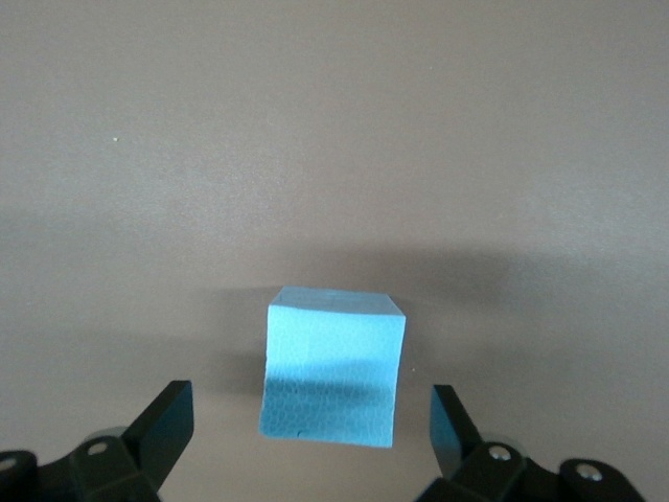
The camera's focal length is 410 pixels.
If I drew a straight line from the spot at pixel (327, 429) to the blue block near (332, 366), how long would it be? 2.5 centimetres
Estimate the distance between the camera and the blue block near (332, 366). 15.9 centimetres
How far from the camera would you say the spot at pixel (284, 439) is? 23.1 centimetres
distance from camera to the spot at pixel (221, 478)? 23.1 centimetres
